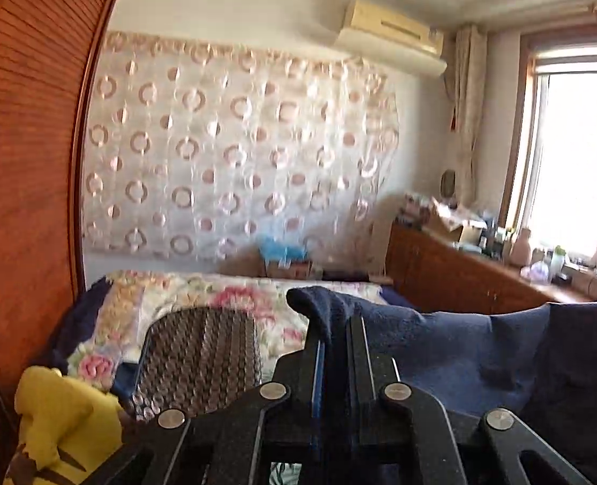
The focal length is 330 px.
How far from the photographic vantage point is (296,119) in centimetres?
210.3

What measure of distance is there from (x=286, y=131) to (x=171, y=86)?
822mm

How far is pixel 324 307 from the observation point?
0.115 metres

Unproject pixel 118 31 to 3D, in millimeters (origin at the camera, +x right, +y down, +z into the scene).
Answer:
(-1219, -1358, 1599)

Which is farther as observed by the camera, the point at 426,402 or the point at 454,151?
the point at 454,151

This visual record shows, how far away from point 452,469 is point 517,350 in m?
0.141

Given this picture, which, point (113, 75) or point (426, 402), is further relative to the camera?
point (113, 75)

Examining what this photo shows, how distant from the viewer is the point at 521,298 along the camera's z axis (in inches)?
54.33

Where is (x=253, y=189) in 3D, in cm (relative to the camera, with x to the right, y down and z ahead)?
(-30.0, -35.0, 216.0)

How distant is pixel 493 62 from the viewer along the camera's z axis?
190.8 centimetres

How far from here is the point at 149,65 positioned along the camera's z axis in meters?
1.738

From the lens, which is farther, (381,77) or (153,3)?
(381,77)

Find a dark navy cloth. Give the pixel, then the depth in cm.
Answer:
(531,358), 14.3 cm

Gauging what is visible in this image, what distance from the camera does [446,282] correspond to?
1.918 m

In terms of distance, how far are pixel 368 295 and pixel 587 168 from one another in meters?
1.557

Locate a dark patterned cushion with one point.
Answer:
(199, 358)

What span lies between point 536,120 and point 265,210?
1975 mm

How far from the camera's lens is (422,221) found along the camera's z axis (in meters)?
2.231

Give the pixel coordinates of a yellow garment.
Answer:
[55, 444]

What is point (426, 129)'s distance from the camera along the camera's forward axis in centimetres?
236.8
